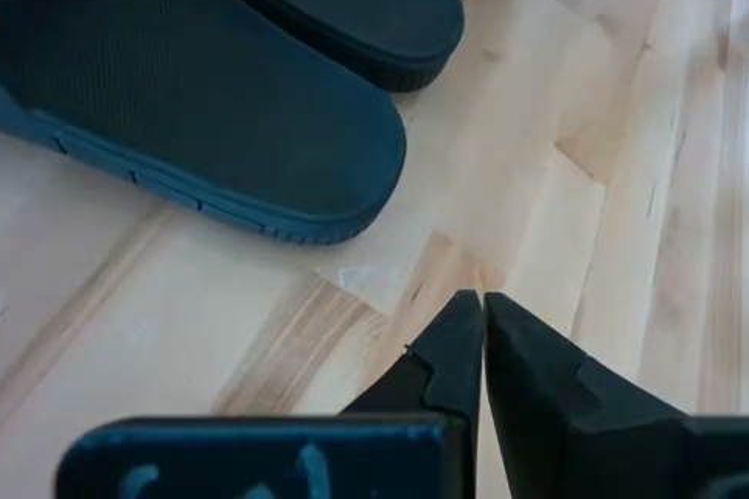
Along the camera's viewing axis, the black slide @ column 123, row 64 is 179 millimeters out.
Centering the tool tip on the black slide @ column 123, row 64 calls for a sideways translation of 123 millimeters left.
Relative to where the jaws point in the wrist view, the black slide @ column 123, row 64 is 48 millimeters up.
